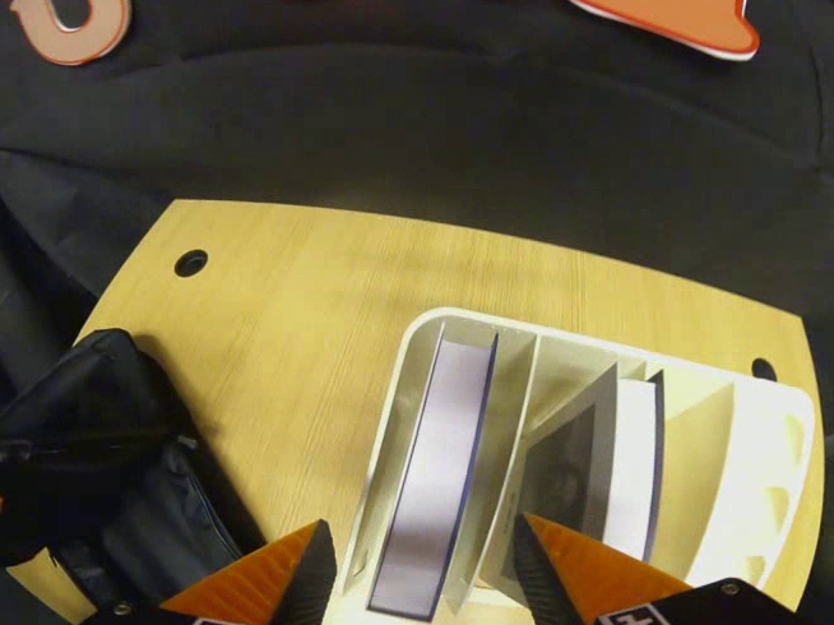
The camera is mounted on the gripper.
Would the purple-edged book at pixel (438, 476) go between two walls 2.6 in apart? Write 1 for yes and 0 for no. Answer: 1
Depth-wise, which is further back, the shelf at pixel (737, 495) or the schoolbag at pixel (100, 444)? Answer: Probably the schoolbag.
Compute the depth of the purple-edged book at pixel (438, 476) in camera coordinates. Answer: Around 196 mm.
